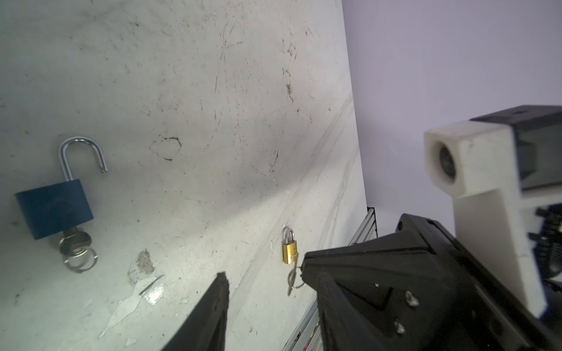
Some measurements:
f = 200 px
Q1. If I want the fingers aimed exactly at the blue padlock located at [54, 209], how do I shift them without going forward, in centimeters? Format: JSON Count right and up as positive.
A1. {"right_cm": -11.9, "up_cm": 2.3}

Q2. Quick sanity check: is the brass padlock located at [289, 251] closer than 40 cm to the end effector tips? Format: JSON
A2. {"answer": true}

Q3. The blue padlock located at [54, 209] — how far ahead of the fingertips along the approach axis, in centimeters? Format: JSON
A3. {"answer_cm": 2.8}

